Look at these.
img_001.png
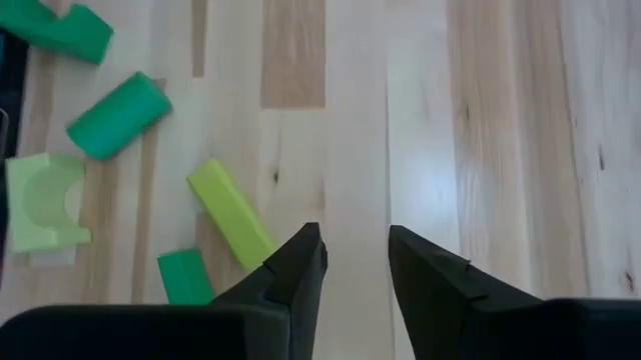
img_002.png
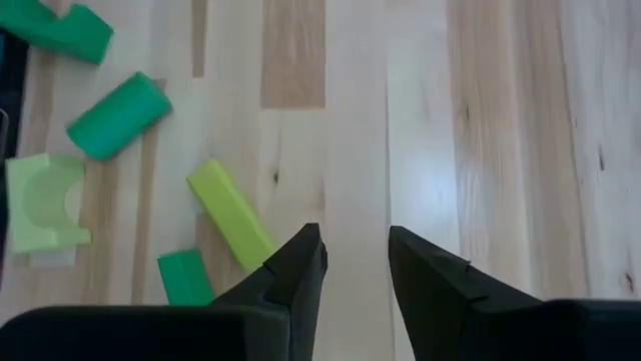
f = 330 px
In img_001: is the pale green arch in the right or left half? Left.
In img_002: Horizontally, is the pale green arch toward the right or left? Left.
